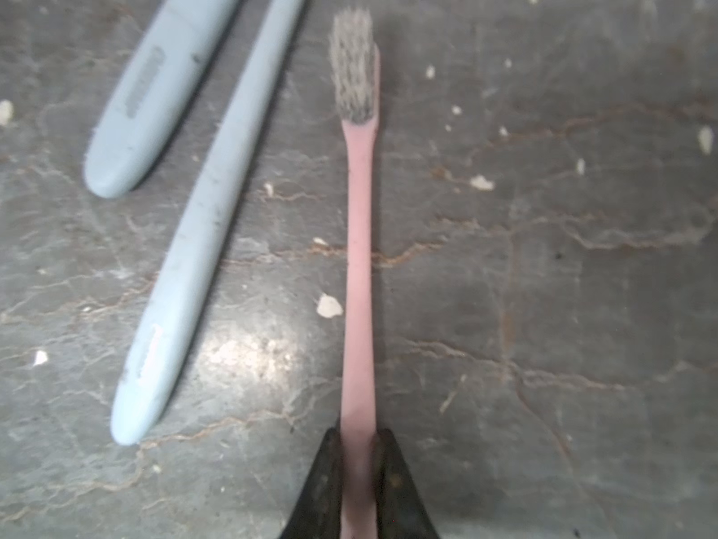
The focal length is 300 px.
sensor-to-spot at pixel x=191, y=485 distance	10.2 cm.
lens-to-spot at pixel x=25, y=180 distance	9.2 cm.
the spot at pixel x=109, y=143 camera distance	8.2 cm.
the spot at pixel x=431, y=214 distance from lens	8.6 cm.
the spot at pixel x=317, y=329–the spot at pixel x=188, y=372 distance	4.4 cm.
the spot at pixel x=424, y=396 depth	9.3 cm.
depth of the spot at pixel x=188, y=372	9.7 cm.
